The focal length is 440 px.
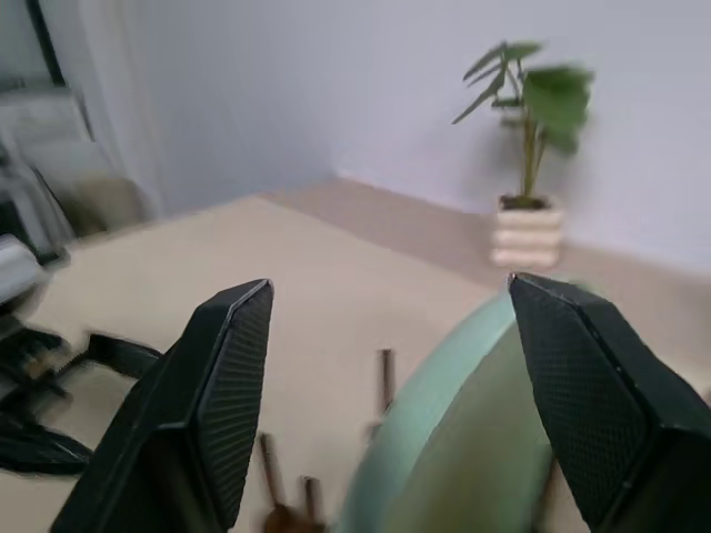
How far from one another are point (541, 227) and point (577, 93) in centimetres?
16.6

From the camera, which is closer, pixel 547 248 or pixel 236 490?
pixel 236 490

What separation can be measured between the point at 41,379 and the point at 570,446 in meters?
0.267

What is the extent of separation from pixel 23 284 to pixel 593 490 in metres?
0.248

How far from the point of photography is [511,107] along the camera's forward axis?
0.558m

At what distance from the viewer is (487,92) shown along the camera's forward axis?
0.552 m

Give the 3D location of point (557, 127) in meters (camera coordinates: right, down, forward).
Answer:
(0.241, -0.161, 0.503)

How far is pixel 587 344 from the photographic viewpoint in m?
0.069

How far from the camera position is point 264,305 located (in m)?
0.095

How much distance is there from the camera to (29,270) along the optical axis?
218 mm

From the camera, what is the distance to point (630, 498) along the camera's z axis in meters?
0.061

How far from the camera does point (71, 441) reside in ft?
0.678

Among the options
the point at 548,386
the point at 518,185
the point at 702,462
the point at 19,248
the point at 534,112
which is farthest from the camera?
the point at 518,185

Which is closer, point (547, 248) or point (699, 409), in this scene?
point (699, 409)

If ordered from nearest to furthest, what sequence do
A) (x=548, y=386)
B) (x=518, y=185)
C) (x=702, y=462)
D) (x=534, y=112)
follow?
(x=702, y=462)
(x=548, y=386)
(x=534, y=112)
(x=518, y=185)

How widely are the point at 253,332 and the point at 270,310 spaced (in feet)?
0.049

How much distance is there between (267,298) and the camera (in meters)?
0.098

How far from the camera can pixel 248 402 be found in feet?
0.256

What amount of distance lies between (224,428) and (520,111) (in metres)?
0.596

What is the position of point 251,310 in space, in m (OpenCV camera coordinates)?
(-0.019, 0.009, 0.084)

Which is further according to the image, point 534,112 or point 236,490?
point 534,112

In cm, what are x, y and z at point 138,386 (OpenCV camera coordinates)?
(-3.1, 1.8, 6.4)
